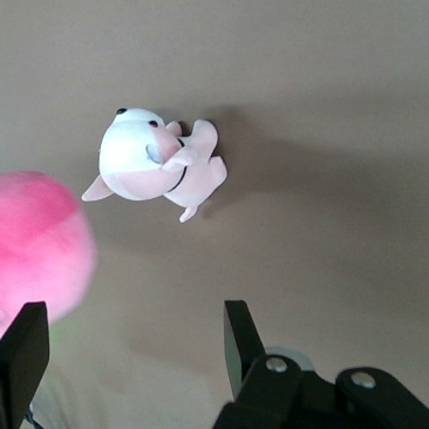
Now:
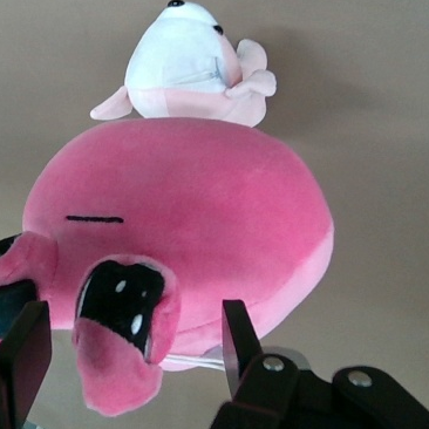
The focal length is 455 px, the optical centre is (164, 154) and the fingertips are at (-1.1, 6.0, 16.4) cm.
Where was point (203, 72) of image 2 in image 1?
[141, 156]
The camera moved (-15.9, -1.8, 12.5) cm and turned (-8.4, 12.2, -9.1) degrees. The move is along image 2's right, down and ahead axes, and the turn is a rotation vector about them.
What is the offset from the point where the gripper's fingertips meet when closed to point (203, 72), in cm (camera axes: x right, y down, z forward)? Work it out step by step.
Match in image 1: (141, 156)
Lens distortion: small
Without the rotation = (141, 156) rotated by (8.4, -12.2, 9.1) degrees = (46, 76)
Disparity in x = 46 - 203 = -157 px
Pixels from centre = 46 - 164 = -118 px
Depth = (focal length * move right - pixels from centre * move ahead) / disparity = (455 * (-15.9) - (-118) * 12.5) / (-157) = (-7234.5 - (-1475)) / (-157) = -5759.5 / (-157) = 36.7 cm
Right of the camera = (x - centre x) * depth / focal length = (203 - 164) * 36.7 / 455 = 3.1 cm
Down from the camera = (y - centre y) * depth / focal length = (72 - 154) * 36.7 / 455 = -6.6 cm
From the fingertips = (right, down, depth) - fingertips = (3.1, -6.6, 36.7) - (-1.1, 6.0, 16.4) = (4.2, -12.6, 20.3) cm
Between the fingers? no
